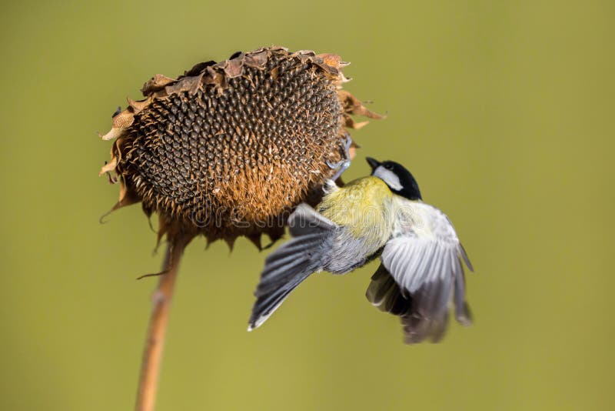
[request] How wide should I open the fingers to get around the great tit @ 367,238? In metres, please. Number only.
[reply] 0.092
